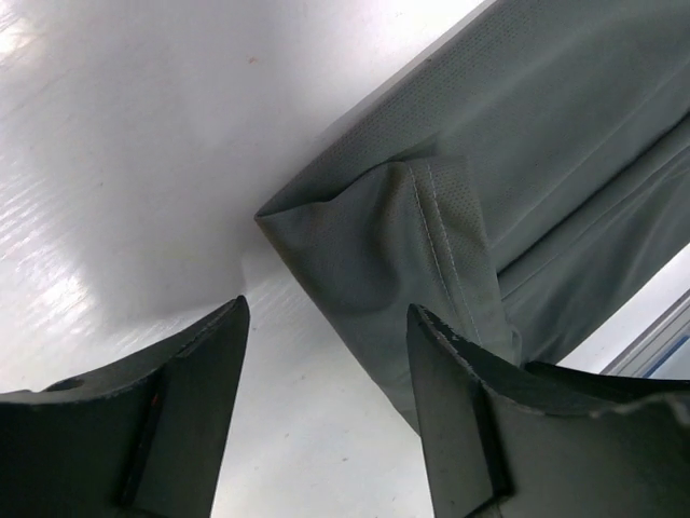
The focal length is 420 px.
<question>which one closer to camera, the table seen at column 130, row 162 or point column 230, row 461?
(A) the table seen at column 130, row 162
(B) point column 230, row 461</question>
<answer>A</answer>
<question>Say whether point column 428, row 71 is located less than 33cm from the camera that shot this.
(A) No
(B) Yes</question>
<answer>B</answer>
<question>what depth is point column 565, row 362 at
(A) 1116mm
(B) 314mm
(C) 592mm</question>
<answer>B</answer>
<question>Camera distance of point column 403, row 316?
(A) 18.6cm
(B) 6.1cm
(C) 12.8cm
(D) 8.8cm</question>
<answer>A</answer>
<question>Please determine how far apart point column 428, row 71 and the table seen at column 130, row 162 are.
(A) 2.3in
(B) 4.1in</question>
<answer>B</answer>
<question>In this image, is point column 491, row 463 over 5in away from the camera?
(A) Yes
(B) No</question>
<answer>B</answer>
